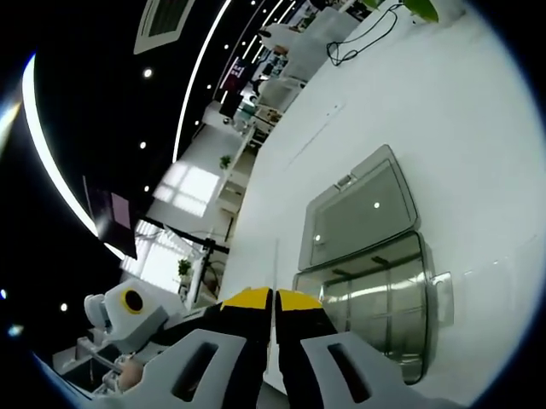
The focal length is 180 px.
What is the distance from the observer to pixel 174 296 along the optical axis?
371.8 centimetres

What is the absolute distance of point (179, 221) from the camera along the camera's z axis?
4.487 m

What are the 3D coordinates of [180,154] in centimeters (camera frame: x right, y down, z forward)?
(-301.0, -173.3, 509.0)

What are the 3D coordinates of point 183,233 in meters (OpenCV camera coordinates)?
(-0.511, 0.141, 0.930)

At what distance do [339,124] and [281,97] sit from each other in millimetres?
1801

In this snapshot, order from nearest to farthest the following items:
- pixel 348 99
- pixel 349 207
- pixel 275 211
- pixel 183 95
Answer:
1. pixel 349 207
2. pixel 348 99
3. pixel 275 211
4. pixel 183 95

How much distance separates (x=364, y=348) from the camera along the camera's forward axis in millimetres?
47

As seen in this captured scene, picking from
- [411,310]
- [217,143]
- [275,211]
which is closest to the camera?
[411,310]

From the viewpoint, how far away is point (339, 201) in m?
0.234

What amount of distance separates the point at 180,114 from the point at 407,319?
17.214 feet

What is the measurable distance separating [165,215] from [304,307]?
525.9 cm

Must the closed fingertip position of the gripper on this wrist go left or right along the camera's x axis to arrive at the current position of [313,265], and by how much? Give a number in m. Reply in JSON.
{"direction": "right", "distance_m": 0.046}

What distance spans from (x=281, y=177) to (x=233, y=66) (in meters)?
2.485

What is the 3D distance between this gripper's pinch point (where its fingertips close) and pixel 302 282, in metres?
0.099

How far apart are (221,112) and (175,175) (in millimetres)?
2674

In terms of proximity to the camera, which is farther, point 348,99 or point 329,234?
point 348,99

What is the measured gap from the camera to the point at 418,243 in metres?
0.099

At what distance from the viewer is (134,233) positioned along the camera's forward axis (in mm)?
757

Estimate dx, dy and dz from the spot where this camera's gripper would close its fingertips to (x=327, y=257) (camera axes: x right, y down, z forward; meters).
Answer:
(0.060, -0.002, 0.079)

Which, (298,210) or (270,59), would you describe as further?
(270,59)

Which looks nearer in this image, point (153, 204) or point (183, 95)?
point (183, 95)

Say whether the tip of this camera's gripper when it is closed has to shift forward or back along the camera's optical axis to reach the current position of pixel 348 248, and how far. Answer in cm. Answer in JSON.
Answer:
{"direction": "forward", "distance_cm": 5.7}

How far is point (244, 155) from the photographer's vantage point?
4090 millimetres

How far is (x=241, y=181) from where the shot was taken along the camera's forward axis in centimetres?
403.0

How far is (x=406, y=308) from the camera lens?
0.111 meters

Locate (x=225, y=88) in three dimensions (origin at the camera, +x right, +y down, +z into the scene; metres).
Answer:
(-0.721, -1.801, 2.200)

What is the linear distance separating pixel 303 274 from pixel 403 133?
0.773ft
